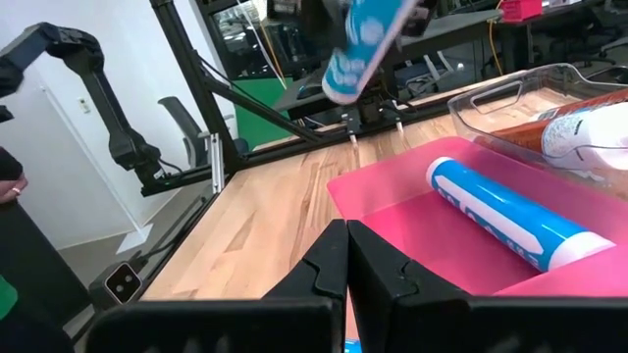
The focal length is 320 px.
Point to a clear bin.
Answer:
[535,93]

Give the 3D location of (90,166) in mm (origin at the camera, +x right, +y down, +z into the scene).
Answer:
(-1868, -84, 2565)

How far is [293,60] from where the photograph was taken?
3.794 meters

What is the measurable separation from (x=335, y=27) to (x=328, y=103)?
76.5 centimetres

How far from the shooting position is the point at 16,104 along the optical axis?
231.8cm

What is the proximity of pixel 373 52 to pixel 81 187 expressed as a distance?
10.261 ft

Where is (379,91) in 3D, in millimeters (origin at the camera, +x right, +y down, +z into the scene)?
(135, -192, 718)

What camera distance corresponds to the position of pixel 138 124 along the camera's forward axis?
293.9 cm

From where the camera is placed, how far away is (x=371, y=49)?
28.9 centimetres

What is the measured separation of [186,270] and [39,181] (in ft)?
9.845

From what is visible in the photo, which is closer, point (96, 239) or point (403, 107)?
point (403, 107)

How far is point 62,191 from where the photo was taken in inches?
103.94

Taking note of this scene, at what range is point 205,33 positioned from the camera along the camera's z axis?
3.992 metres

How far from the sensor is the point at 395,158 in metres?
0.437

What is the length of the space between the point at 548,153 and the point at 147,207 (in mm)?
3266

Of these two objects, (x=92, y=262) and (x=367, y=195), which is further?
(x=92, y=262)

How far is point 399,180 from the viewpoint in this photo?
436mm

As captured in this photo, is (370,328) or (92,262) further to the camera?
(92,262)
